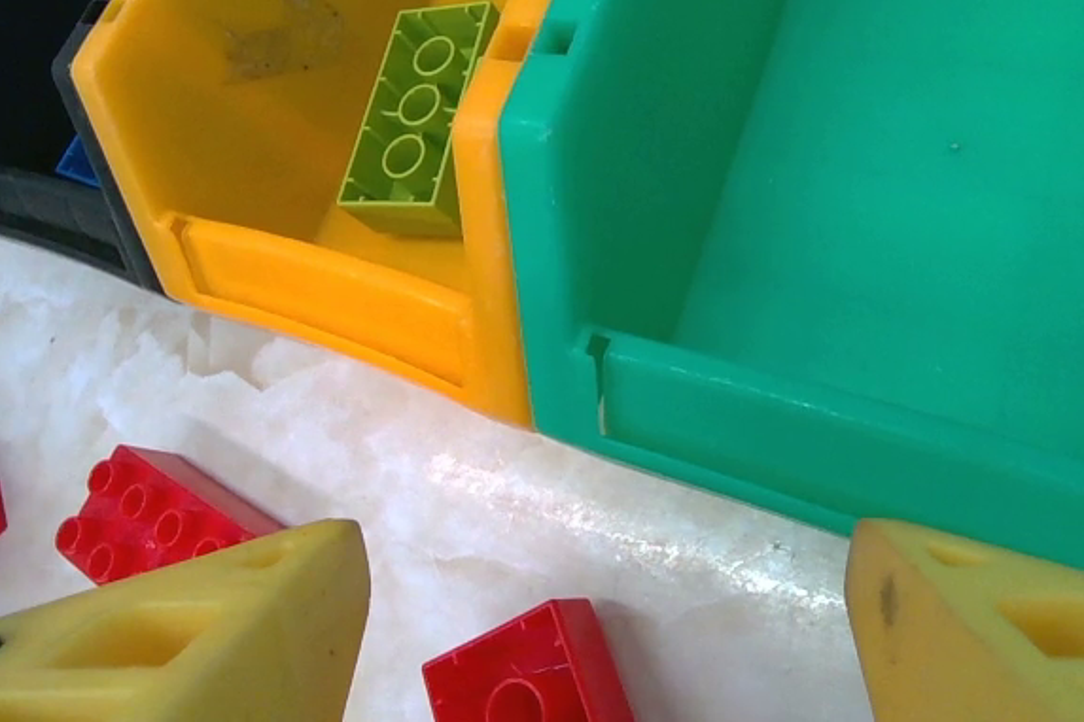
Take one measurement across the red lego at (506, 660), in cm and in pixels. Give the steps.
True span ≈ 3.6 cm
Edges: (432, 660), (611, 660)
Span in pixels = 611 − 432 = 179 px
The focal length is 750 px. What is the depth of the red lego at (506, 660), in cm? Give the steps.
Distance = focal length × true span ÷ span in pixels = 750 × 3.6 ÷ 179 = 15.1 cm
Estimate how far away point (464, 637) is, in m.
0.170
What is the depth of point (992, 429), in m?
0.144
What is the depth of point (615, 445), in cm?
13.7
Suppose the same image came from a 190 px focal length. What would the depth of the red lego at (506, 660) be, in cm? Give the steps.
Distance = focal length × true span ÷ span in pixels = 190 × 3.6 ÷ 179 = 3.8 cm
